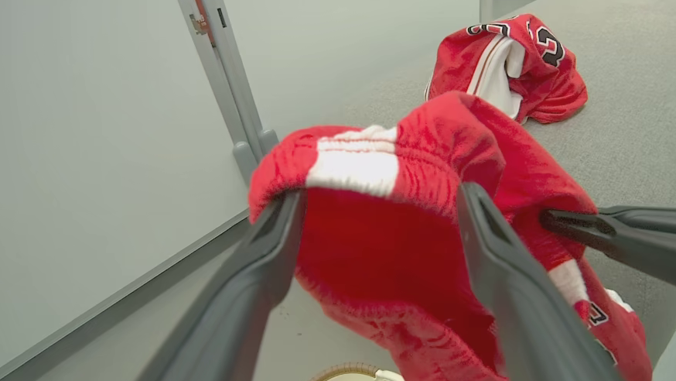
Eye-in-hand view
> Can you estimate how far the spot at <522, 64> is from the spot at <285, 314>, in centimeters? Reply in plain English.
As the crow flies, the spot at <285, 314> to the spot at <522, 64> is 58.2 cm.
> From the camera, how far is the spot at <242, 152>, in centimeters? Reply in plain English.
Relative to the camera, the spot at <242, 152> sits at a depth of 83.0 cm.
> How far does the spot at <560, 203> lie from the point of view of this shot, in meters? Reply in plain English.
The spot at <560, 203> is at a depth of 0.159 m.
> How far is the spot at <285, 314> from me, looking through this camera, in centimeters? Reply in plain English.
The estimated depth of the spot at <285, 314> from the camera is 72.9 cm.
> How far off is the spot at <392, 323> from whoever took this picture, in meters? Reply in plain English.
The camera sees the spot at <392, 323> at a depth of 0.123 m.
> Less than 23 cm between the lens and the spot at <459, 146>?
Yes.
